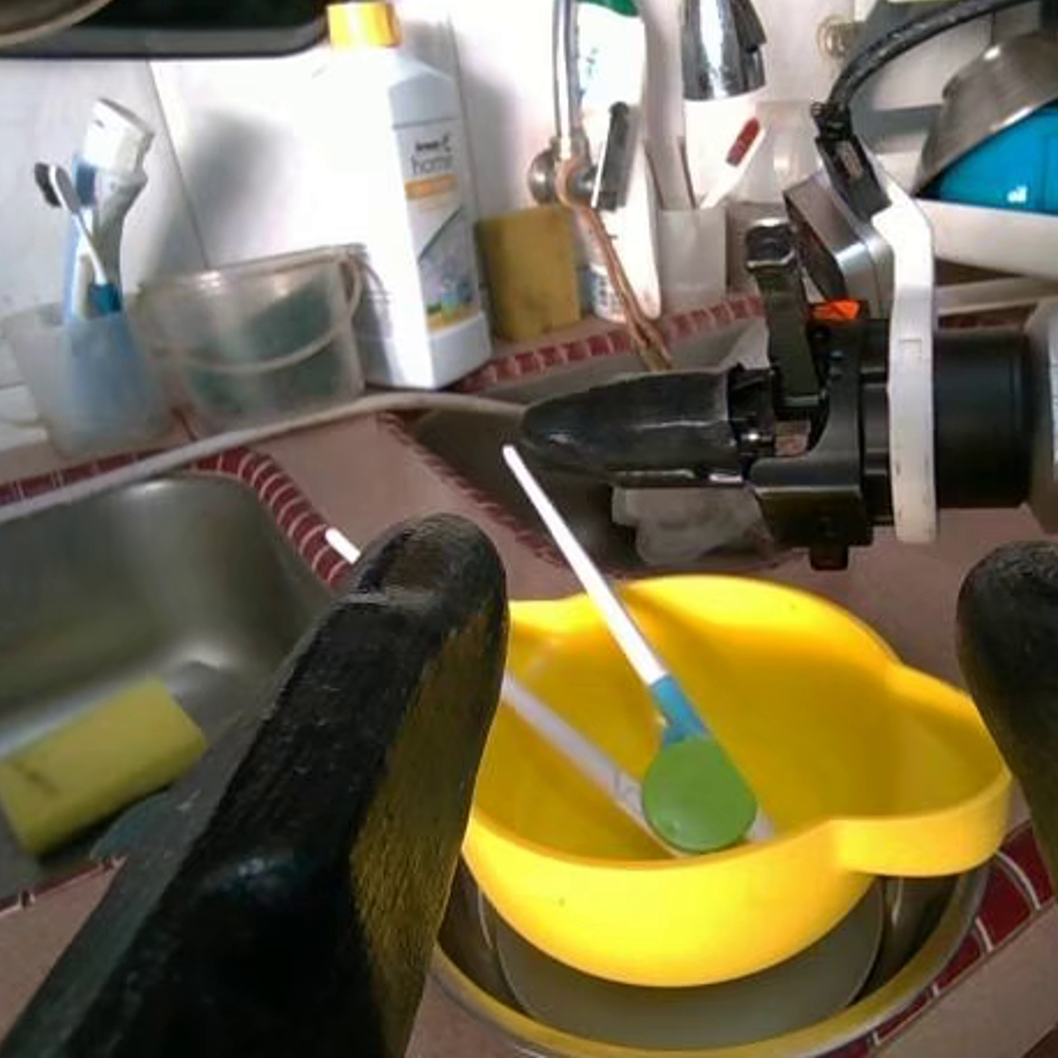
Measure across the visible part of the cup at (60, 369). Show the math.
Real size ≈ 9.3 cm
Edges: (39, 306), (89, 455)
Size in pixels = √((89 − 39)² + (455 − 306)²) = 157 px
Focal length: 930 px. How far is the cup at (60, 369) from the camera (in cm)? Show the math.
Distance = focal length × real size ÷ size in pixels = 930 × 9.3 ÷ 157 = 55.1 cm
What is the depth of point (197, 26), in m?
0.53
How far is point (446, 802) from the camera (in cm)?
7.9
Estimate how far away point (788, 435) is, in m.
0.25
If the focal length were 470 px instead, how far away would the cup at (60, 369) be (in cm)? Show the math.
Distance = focal length × real size ÷ size in pixels = 470 × 9.3 ÷ 157 = 27.8 cm
